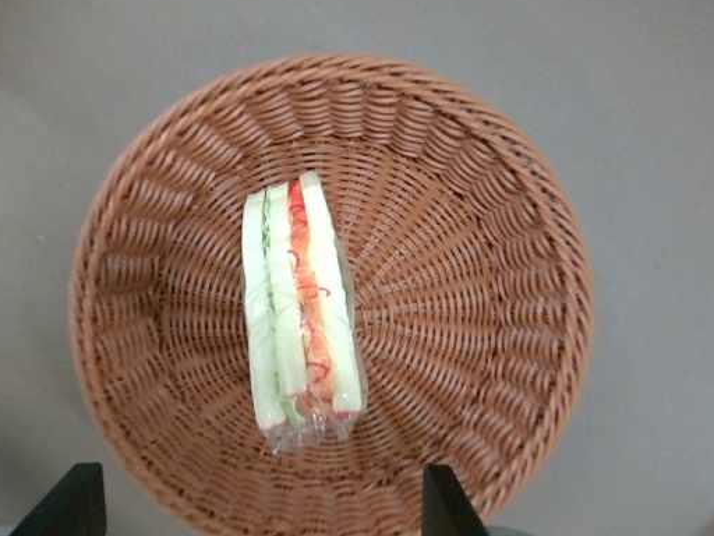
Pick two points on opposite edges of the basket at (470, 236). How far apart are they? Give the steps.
Actual span: about 28.7 cm
Opposite edges: (102, 428), (560, 190)
Apparent span = sqrt((560 - 102)^2 + (428 - 190)^2) = 516 px
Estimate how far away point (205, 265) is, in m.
0.34
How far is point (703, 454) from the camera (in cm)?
36.1
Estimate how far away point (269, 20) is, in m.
0.33
